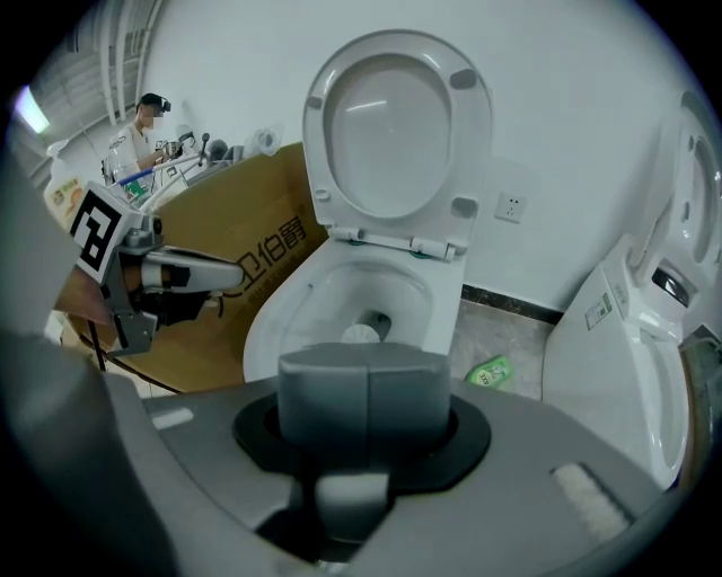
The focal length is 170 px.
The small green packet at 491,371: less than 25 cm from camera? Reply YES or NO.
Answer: NO
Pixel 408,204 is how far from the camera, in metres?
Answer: 0.297 m or so.
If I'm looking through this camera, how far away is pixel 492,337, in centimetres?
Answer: I'd say 57.7 cm.
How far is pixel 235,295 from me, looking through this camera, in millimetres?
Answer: Roughly 358 mm from the viewpoint.
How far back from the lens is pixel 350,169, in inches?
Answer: I'd estimate 12.2 in.
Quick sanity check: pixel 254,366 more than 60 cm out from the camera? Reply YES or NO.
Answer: NO
